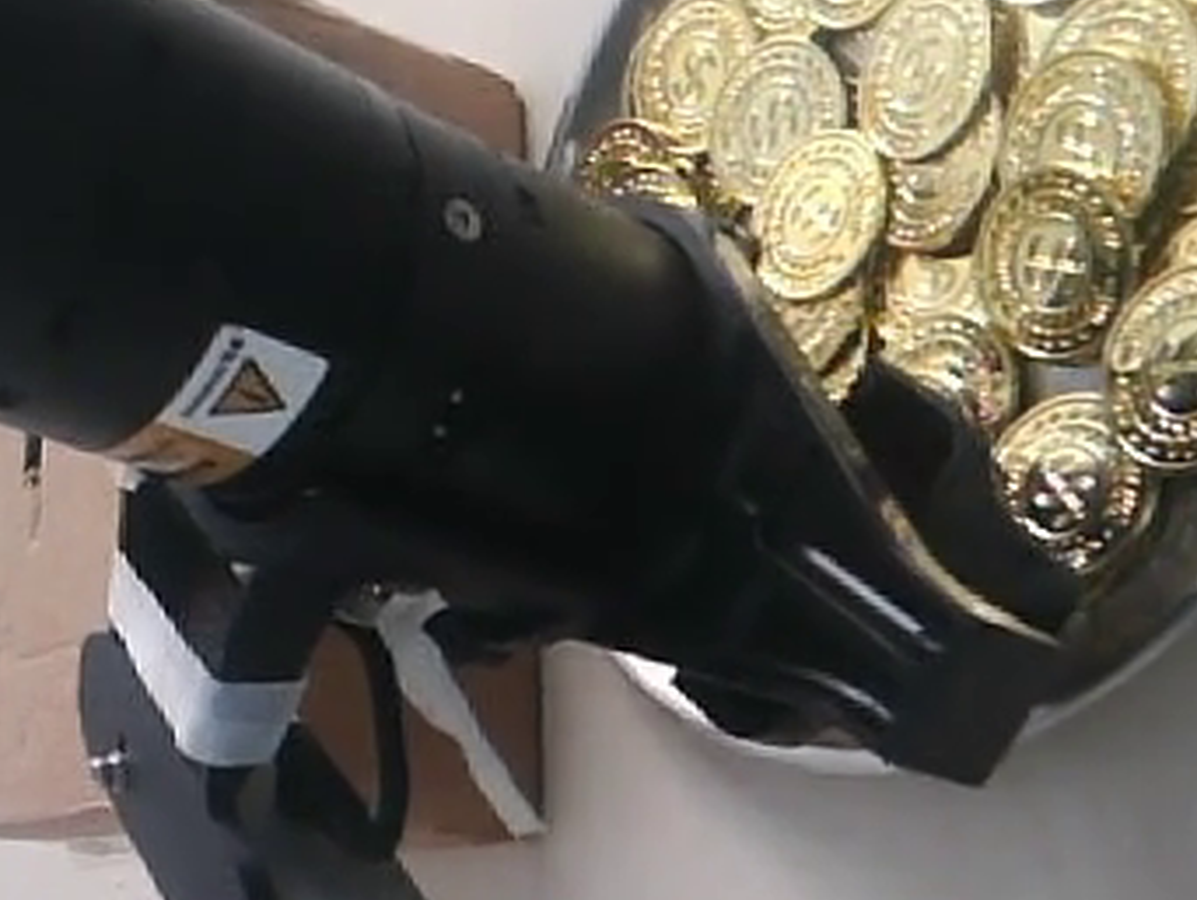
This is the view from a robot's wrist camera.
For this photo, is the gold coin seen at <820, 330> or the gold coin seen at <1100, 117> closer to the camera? the gold coin seen at <1100, 117>
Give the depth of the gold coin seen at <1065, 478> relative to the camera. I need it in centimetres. 30.0 cm
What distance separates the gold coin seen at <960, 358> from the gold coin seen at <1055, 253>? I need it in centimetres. 2.6 cm
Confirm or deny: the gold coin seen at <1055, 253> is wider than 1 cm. yes
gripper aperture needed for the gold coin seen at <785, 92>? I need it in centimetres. 3.2 cm
